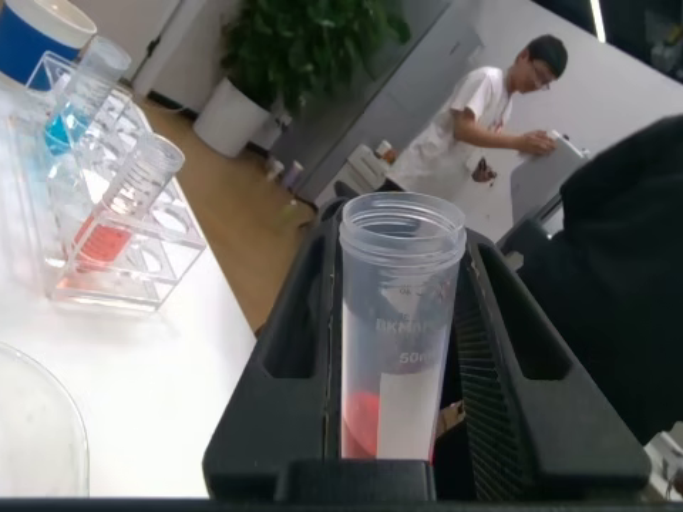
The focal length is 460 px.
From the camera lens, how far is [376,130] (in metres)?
3.38

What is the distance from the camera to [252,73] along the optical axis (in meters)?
2.79

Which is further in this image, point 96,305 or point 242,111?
point 242,111

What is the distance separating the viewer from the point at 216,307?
0.43m

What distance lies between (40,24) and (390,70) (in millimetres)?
2958

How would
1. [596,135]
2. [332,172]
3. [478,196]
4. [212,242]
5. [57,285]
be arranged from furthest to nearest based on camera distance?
1. [332,172]
2. [596,135]
3. [478,196]
4. [212,242]
5. [57,285]

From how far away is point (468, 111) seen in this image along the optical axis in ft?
6.54

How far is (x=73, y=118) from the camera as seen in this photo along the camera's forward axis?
39.7 centimetres

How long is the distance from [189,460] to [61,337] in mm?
111

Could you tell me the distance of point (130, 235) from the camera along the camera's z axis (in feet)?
1.06

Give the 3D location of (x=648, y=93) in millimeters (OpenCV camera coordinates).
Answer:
(1794, -952, 2607)

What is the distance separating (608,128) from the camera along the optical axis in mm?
2686

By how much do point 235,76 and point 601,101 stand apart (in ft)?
7.40

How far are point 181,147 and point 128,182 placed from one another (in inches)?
101.52

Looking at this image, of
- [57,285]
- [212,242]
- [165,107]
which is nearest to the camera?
[57,285]

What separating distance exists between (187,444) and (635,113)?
3113 mm

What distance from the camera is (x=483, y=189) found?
7.456 ft

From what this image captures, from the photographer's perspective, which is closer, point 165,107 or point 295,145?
point 165,107

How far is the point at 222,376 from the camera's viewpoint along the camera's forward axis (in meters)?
0.36

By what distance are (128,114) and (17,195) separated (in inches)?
5.63

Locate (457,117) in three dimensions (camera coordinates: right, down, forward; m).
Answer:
(0.514, -0.611, 2.019)

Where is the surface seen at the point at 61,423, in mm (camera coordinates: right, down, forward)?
(-87, 52, 145)

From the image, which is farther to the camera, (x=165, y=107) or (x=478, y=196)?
(x=165, y=107)
